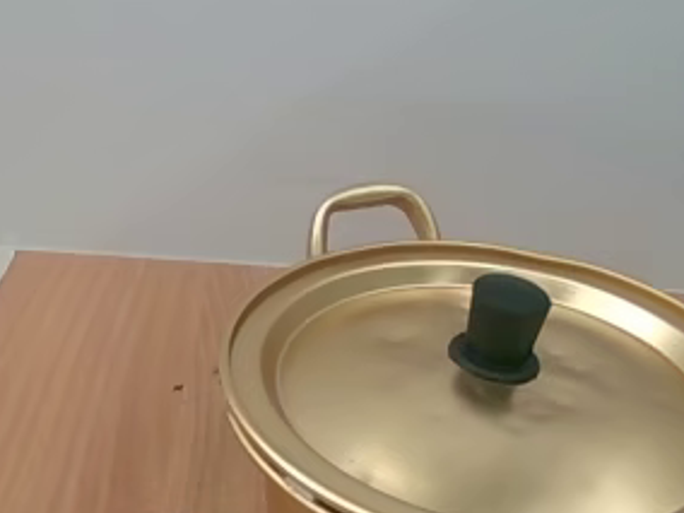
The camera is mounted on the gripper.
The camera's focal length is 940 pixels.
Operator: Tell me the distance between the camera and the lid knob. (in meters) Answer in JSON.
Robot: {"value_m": 0.275}
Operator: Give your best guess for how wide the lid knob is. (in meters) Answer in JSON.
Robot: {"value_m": 0.021}
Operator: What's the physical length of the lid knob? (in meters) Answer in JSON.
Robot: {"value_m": 0.031}
